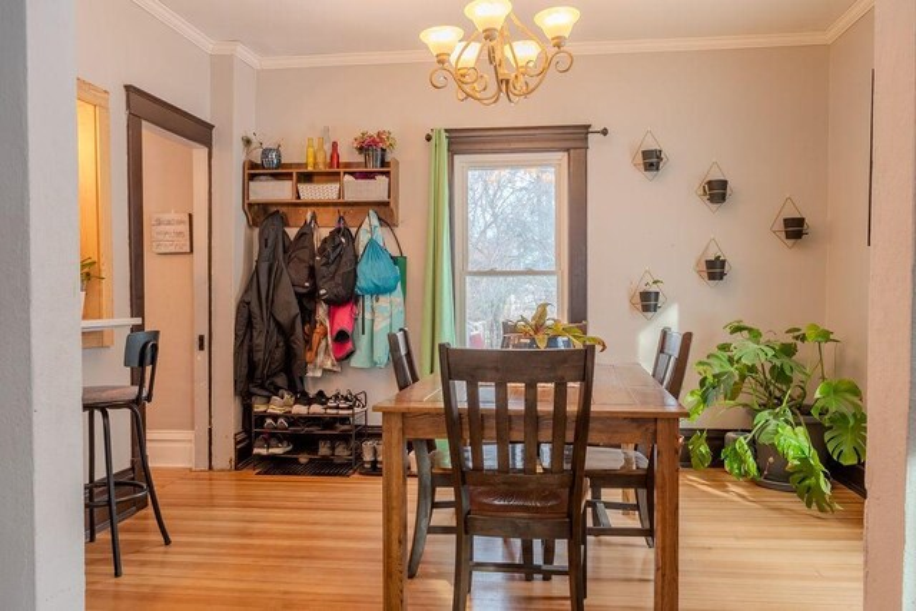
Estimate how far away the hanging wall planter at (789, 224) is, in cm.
408.2
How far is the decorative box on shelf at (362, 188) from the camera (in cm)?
416.0
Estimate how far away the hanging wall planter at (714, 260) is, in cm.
412.5
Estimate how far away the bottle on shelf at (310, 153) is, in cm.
424.2
